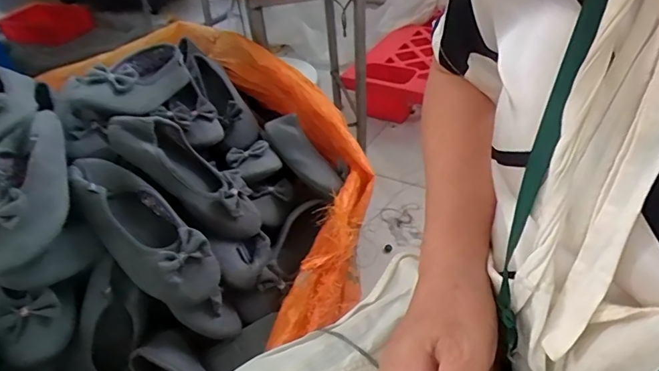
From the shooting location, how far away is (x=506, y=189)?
0.874 ft

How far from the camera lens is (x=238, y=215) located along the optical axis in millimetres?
666

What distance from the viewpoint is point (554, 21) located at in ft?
0.686

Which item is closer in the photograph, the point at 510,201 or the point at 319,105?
the point at 510,201

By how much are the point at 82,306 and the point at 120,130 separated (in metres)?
0.241

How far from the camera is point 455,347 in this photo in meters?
0.247

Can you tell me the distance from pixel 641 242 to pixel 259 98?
90.1cm

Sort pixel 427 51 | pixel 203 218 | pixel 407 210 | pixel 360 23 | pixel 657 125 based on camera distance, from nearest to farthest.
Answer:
pixel 657 125 < pixel 203 218 < pixel 360 23 < pixel 407 210 < pixel 427 51

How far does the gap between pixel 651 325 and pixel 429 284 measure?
12.0cm

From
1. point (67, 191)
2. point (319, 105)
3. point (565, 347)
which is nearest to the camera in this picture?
point (565, 347)

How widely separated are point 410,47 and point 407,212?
66.4 cm

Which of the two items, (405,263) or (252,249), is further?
(252,249)

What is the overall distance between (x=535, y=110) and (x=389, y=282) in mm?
232

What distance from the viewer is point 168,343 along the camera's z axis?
2.039 ft

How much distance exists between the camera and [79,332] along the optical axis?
0.606m

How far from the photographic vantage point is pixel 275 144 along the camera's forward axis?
31.95 inches

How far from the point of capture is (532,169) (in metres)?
0.214

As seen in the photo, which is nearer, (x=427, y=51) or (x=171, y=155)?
(x=171, y=155)

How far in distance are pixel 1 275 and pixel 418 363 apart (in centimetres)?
49.6

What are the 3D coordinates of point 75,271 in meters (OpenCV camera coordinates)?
(-0.327, 0.111, 0.589)

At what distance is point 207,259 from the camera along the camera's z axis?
606 millimetres

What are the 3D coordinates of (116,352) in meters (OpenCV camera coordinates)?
(-0.311, 0.243, 0.665)

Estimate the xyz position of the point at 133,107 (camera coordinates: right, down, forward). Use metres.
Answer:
(-0.311, -0.123, 0.734)
